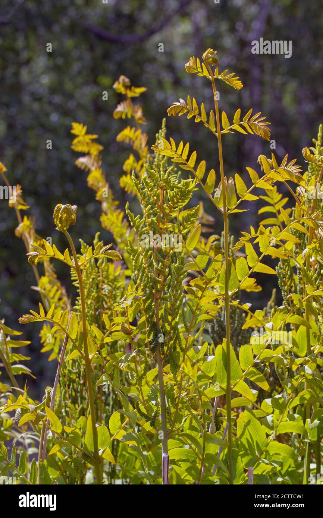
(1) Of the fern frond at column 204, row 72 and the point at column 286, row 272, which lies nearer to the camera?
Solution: That's the fern frond at column 204, row 72.
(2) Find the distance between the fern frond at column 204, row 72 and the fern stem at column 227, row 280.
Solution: I'd say 41 cm.
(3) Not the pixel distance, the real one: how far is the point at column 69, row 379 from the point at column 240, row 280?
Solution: Close to 56 cm.
